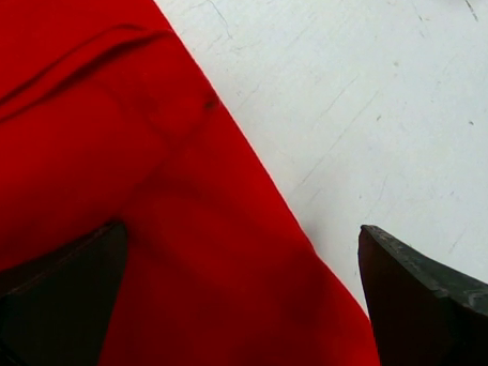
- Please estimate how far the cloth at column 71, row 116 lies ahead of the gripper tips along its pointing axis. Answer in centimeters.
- ~2.5 cm.
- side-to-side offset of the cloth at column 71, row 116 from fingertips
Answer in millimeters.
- Left by 56 mm.
